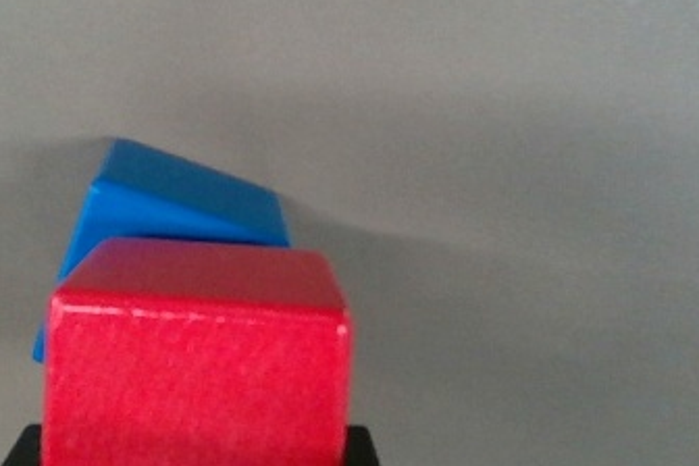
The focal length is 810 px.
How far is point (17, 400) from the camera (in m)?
0.25
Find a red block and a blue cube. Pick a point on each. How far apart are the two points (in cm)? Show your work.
Red block: pixel (192, 404), depth ≈ 13.4 cm
Blue cube: pixel (169, 217), depth ≈ 18.6 cm
Difference in the image plane ≈ 3.0 cm
Depth difference = 18.6 - 13.4 = 5.2 cm
Straight-line distance = √(difference in the image plane² + depth difference²) = √(3.0² + 5.2²) = 6.0 cm
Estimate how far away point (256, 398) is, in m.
0.13
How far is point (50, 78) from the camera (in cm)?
22.2
